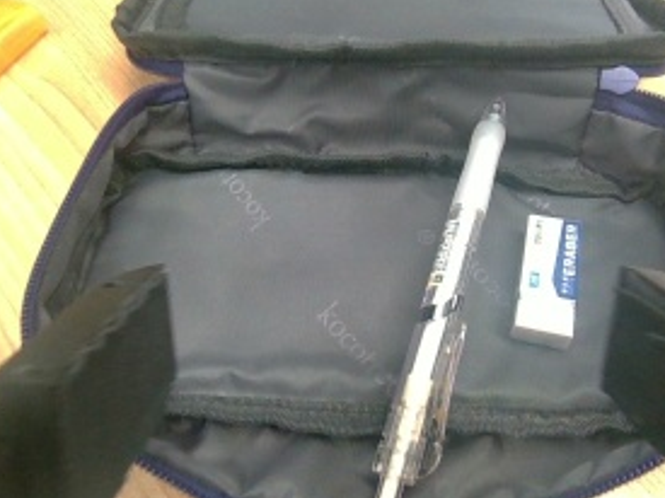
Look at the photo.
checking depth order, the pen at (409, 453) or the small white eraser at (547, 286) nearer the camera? the pen
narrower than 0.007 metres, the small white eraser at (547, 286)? no
